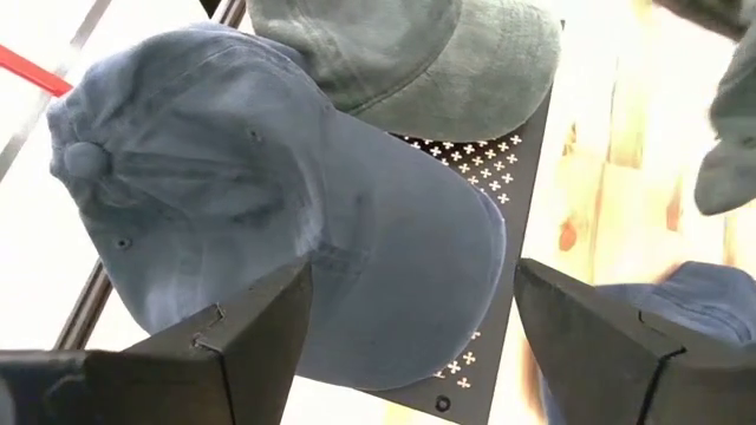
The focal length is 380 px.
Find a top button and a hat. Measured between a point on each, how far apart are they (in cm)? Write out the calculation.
Top button: pixel (85, 157), depth ≈ 14.4 cm
Hat: pixel (229, 178), depth ≈ 17.4 cm
Offset across the image ≈ 4.4 cm
Depth offset = 17.4 - 14.4 = 3.0 cm
Distance = sqrt(offset across the image^2 + depth offset^2) = sqrt(4.4^2 + 3.0^2) = 5.3 cm
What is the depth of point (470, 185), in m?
0.24
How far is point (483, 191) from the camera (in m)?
0.27
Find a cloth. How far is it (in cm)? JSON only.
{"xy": [704, 296], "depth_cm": 34.7}
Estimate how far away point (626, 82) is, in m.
0.46
